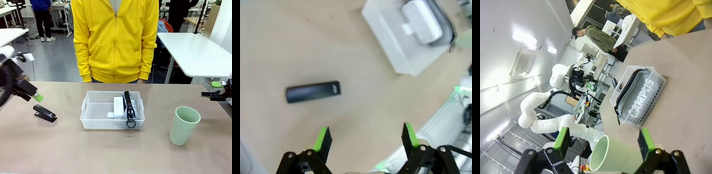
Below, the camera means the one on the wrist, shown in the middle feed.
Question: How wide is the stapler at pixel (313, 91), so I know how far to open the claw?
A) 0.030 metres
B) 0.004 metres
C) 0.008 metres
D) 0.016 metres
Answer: A

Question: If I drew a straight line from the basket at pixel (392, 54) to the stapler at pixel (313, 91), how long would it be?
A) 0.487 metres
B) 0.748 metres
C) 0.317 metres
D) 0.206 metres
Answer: D

